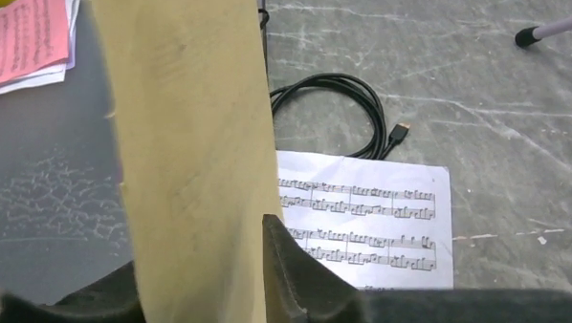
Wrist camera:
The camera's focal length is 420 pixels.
Q: So how far away from us is the spot at pixel x=288, y=45 in this picture, in cm? Tell me briefly.
A: 58.9 cm from the camera.
Q: How long would a straight line from the spot at pixel x=288, y=33 to the spot at pixel x=389, y=34 be, in cm? Tell me briefly.
A: Estimated: 13.9 cm.
Q: Depth reading at the spot at pixel x=331, y=62, in cm? Tell me briefly.
A: The depth is 55.9 cm.
Q: distance camera the spot at pixel x=288, y=33
In cm, please. Tell me briefly.
A: It's 60.0 cm away.
Q: The spot at pixel x=331, y=62 from the spot at pixel x=369, y=59, distance, in cm? Tell me briefly.
A: approx 4.9 cm
